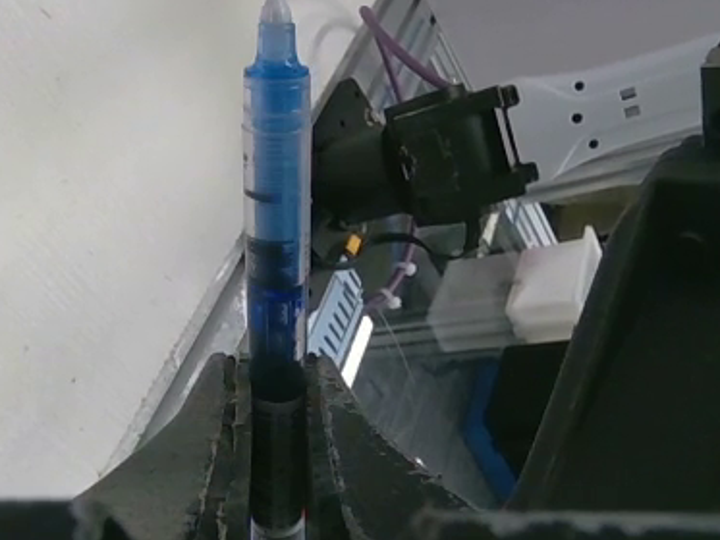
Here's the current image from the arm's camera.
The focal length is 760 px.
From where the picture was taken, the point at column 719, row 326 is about 0.116 m away.
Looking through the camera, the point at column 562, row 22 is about 0.746 m away.
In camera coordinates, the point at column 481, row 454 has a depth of 0.715 m.
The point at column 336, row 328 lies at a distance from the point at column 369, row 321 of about 0.044 m.
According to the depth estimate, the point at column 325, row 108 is 0.564 m from the camera.
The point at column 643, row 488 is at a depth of 0.102 m.
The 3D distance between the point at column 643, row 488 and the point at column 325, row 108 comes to 0.489 m.
